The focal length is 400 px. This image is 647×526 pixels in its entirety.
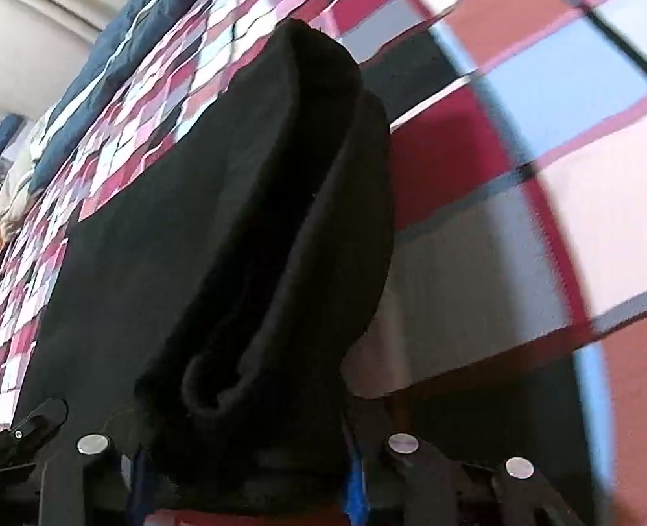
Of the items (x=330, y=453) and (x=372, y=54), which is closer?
(x=330, y=453)

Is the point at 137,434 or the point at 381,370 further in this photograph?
the point at 381,370

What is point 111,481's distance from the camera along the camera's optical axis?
63 millimetres

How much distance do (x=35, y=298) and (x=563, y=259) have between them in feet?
2.39

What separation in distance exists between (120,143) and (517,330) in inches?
25.13

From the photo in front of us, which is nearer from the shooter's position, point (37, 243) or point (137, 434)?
point (137, 434)

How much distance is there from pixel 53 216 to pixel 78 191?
177mm

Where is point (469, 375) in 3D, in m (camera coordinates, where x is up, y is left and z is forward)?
(-0.035, -0.048, 0.118)

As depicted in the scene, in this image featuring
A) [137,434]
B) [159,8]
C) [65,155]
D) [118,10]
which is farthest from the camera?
[118,10]

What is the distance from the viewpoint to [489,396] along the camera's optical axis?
0.11 meters

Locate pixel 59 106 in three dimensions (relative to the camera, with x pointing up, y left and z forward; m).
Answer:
(0.509, 0.808, 0.979)

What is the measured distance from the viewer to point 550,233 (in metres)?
0.12

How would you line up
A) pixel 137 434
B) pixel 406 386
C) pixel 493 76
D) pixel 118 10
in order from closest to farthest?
1. pixel 137 434
2. pixel 406 386
3. pixel 493 76
4. pixel 118 10

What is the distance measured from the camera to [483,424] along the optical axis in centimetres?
10.8

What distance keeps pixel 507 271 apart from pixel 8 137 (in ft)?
8.13

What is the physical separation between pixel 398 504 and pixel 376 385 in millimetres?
74

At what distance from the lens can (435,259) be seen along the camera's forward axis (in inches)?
5.67

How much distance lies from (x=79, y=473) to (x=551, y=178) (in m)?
0.16

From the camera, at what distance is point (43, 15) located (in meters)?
1.16

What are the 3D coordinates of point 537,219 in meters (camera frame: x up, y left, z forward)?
(0.015, -0.075, 0.123)

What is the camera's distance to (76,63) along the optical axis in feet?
4.68

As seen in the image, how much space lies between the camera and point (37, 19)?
3.819ft

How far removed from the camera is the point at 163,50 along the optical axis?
66.7 cm
